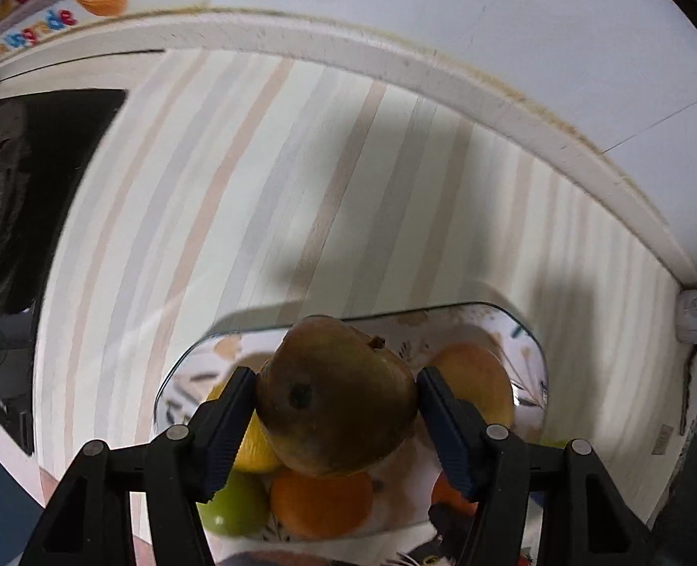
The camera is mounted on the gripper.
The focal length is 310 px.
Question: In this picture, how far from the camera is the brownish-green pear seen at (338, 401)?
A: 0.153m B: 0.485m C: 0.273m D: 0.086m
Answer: D: 0.086m

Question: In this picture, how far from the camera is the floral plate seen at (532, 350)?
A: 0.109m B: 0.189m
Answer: B: 0.189m

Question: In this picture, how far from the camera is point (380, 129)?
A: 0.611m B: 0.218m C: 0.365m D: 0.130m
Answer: B: 0.218m

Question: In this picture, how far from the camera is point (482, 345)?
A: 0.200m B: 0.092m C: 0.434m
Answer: A: 0.200m

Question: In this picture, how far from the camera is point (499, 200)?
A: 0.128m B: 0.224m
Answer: B: 0.224m

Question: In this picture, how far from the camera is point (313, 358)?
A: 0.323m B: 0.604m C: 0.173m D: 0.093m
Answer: D: 0.093m

